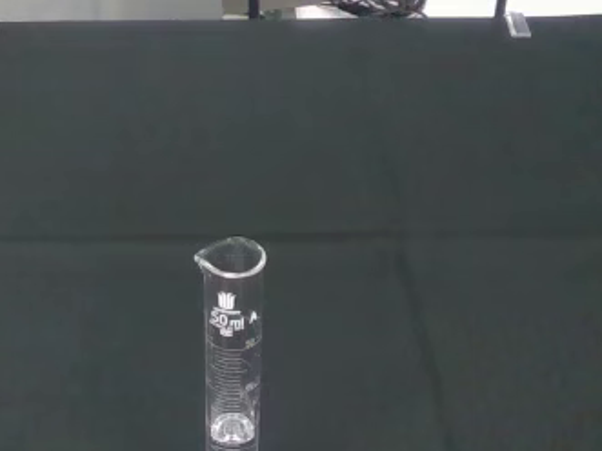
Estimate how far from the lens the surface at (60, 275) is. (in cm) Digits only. 76.0
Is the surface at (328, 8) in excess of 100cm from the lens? Yes.
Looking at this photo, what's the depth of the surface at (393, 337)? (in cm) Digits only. 72.7
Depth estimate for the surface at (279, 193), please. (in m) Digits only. 0.849
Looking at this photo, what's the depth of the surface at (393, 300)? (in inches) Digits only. 29.8
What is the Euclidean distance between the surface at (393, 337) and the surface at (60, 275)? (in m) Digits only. 0.232
